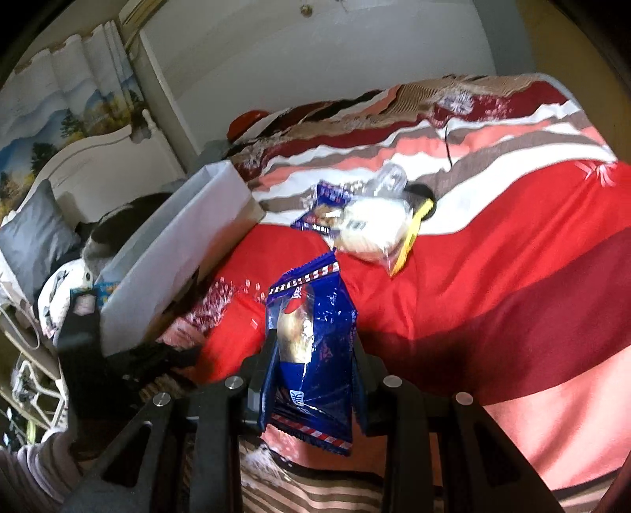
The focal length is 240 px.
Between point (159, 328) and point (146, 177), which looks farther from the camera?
point (146, 177)

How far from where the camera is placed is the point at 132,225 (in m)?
0.385

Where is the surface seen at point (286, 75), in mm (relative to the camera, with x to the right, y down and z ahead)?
(-133, -1022, 932)

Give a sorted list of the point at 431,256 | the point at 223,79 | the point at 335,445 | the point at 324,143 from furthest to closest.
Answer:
the point at 223,79 > the point at 324,143 > the point at 431,256 > the point at 335,445

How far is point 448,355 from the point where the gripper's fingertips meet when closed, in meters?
0.100

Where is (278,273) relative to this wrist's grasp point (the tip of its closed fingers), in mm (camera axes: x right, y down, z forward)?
(-41, -38, 152)

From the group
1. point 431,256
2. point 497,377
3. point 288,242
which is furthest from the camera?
point 288,242

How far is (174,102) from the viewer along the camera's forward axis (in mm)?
1142

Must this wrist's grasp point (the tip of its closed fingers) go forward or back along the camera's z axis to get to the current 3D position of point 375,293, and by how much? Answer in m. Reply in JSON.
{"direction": "forward", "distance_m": 0.099}

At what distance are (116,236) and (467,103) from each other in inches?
30.22

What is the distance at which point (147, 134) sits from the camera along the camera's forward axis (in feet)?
3.863

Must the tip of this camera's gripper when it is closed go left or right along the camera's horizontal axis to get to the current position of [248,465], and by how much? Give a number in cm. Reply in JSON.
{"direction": "left", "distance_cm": 5.3}

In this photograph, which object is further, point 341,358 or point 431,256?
point 431,256

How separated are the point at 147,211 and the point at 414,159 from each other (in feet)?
1.699

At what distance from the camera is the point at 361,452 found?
5.48 inches

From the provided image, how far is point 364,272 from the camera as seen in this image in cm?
25.0

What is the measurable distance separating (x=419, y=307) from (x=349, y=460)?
5.30 inches

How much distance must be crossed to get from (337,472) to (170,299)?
0.250 metres

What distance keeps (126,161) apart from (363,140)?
4.916ft

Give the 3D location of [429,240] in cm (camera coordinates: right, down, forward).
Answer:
(11.2, -3.2, 21.1)

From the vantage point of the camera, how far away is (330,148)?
0.469 m

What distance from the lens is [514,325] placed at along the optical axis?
107mm

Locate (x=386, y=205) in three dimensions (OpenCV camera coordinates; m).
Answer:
(0.077, -0.071, 0.237)

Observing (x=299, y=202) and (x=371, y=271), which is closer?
(x=371, y=271)

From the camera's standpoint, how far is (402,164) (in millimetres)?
311

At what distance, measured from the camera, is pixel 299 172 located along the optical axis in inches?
15.84
